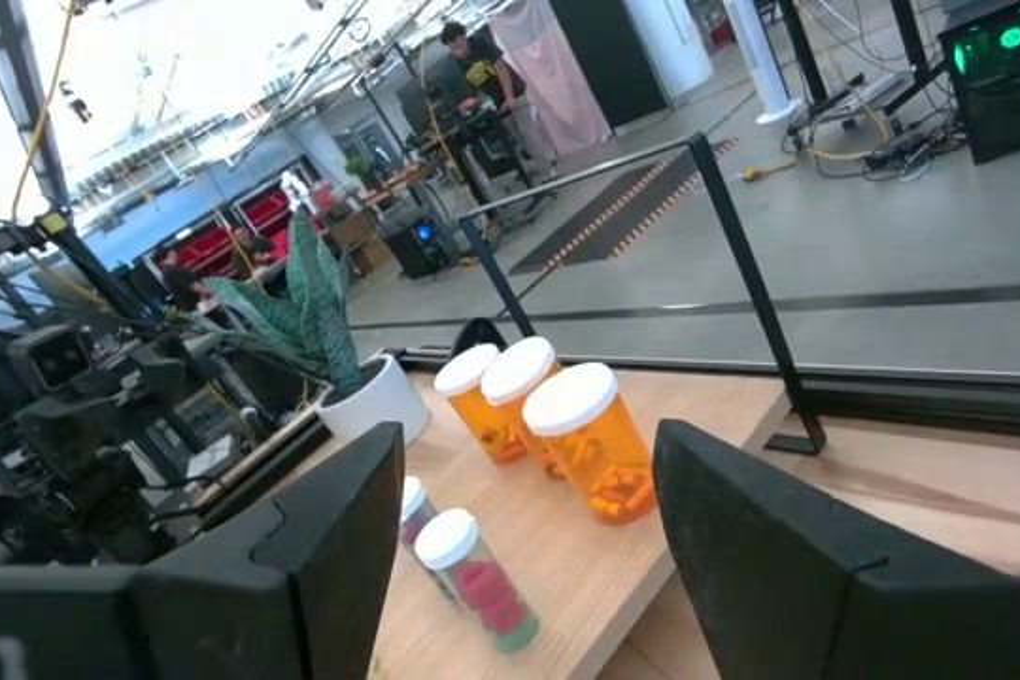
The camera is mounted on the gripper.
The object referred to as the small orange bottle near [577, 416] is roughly 7.8 cm long.
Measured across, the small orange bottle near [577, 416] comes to 3.8 cm.
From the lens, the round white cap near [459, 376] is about 37.9 cm away.
